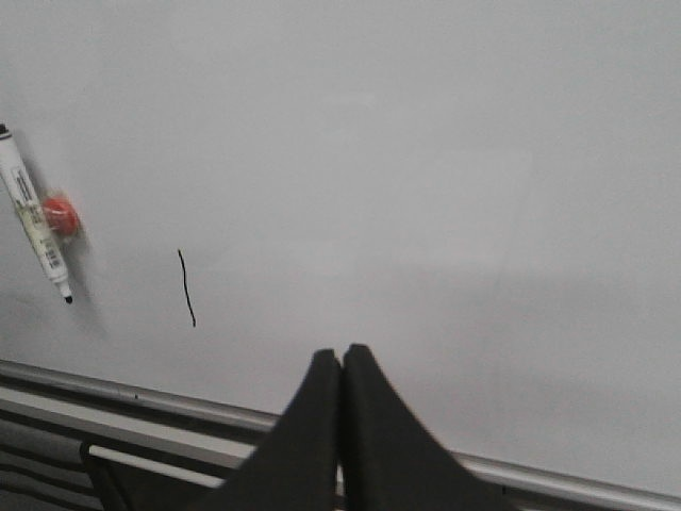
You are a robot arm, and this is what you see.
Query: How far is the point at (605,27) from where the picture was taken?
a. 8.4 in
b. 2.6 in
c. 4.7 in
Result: a. 8.4 in
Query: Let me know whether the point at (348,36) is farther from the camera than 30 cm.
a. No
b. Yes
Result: a. No
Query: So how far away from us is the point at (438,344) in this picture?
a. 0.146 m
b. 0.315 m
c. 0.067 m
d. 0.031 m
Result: b. 0.315 m
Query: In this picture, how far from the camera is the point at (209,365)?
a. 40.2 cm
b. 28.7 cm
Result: a. 40.2 cm
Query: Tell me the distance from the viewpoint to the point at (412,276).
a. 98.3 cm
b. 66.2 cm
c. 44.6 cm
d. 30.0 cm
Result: d. 30.0 cm
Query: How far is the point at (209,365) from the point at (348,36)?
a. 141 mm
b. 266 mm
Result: b. 266 mm
